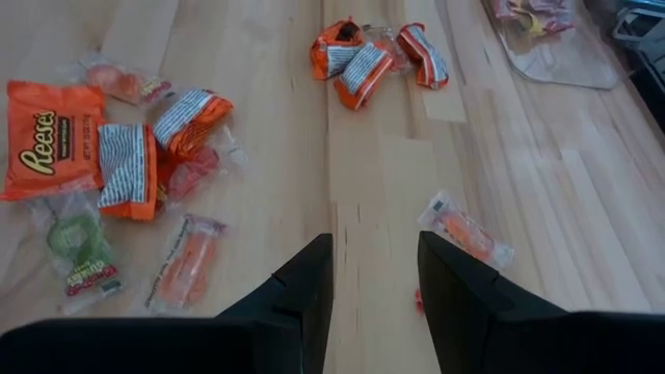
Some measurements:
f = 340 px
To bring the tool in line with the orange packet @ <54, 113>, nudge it left.
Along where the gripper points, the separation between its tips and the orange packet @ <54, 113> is 4.9 in.
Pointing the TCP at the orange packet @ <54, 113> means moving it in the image up.
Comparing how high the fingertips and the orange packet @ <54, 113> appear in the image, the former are lower.
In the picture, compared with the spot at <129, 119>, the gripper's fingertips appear lower.
